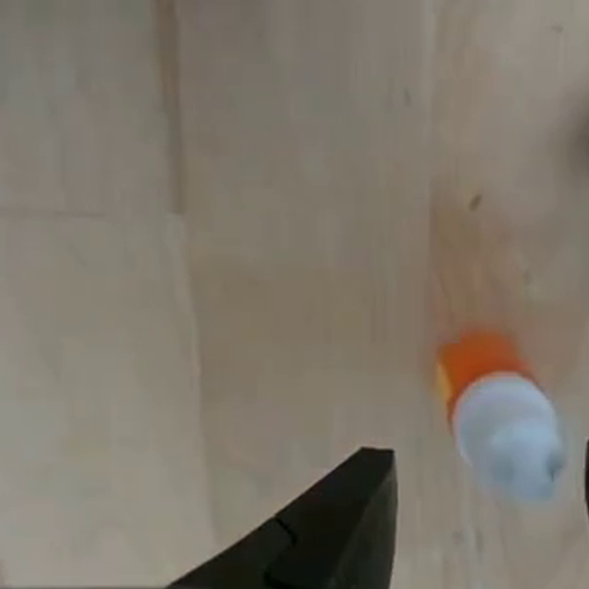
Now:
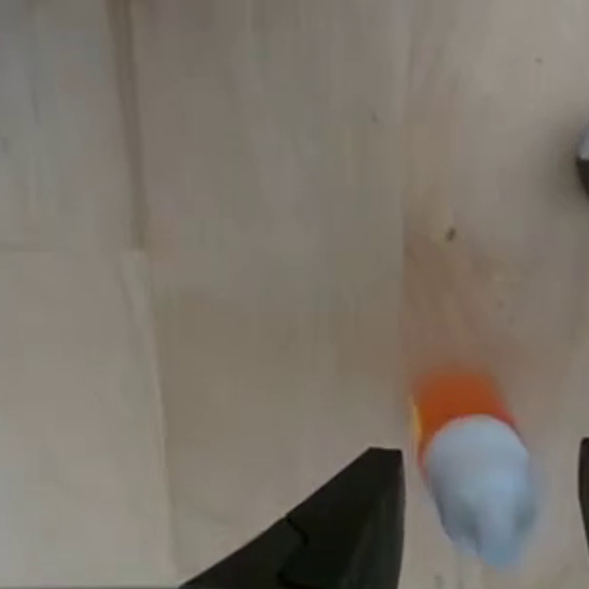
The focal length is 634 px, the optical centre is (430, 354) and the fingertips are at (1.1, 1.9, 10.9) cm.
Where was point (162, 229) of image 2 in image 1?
[200, 200]
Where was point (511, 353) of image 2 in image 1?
[534, 316]
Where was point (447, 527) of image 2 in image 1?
[481, 472]
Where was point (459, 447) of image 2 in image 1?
[488, 401]
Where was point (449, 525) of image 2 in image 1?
[483, 470]
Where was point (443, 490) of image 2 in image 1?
[474, 440]
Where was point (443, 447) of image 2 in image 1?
[472, 402]
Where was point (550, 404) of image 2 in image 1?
[569, 364]
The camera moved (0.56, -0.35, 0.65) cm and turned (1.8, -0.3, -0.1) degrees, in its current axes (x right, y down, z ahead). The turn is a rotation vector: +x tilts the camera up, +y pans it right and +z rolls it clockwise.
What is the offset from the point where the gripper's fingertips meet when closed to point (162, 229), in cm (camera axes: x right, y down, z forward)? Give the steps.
In image 1: (200, 200)
Lens distortion: small
Without the rotation = (200, 200) rotated by (-1.8, 0.3, 0.1) degrees = (206, 221)
Shift in x = 206 - 162 = 44 px
Pixels from centre = 206 - 430 = -224 px
Depth = (focal length · move right - pixels from centre · move ahead) / shift = (634 · 0.56 - (-224) · 0.65) / 44 = (355.04 - (-145.6)) / 44 = 500.64 / 44 = 11.4 cm
Right of the camera = (x - centre x) · depth / focal length = (162 - 430) · 11.4 / 634 = -4.8 cm
Down from the camera = (y - centre y) · depth / focal length = (229 - 354) · 11.4 / 634 = -2.2 cm
From the fingertips = (right, down, depth) - fingertips = (-4.8, -2.2, 11.4) - (1.1, 1.9, 10.9) = (-5.9, -4.1, 0.5) cm
Between the fingers? no
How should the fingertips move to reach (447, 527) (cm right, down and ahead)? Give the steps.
In image 1: (481, 472)
Lens distortion: small
Without the rotation = (481, 472) rotated by (-1.8, 0.3, 0.1) degrees = (484, 493)
Shift in x = 484 - 447 = 37 px
Pixels from centre = 484 - 430 = 54 px
Depth = (focal length · move right - pixels from centre · move ahead) / shift = (634 · 0.56 - 54 · 0.65) / 37 = (355.04 - 35.1) / 37 = 319.94 / 37 = 8.6 cm
Right of the camera = (x - centre x) · depth / focal length = (447 - 430) · 8.6 / 634 = 0.2 cm
Down from the camera = (y - centre y) · depth / focal length = (527 - 354) · 8.6 / 634 = 2.3 cm
From the fingertips = (right, down, depth) - fingertips = (0.2, 2.3, 8.6) - (1.1, 1.9, 10.9) = (-0.9, 0.4, -2.3) cm
Between the fingers? yes
